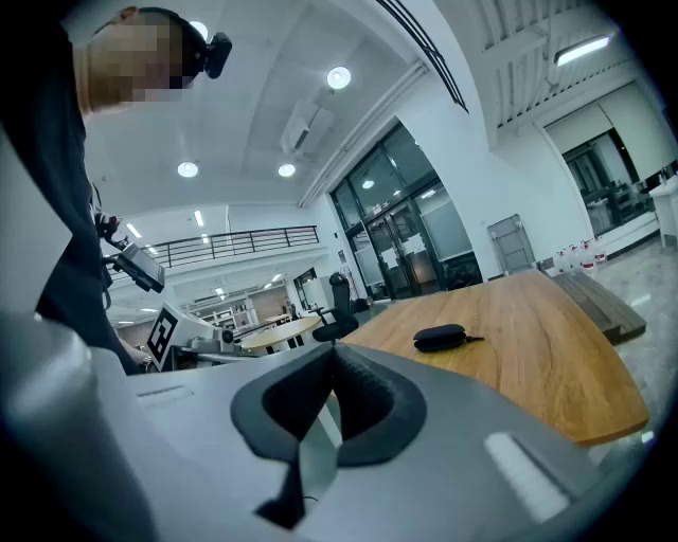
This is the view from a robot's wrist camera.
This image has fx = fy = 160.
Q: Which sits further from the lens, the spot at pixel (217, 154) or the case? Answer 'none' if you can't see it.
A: spot at pixel (217, 154)
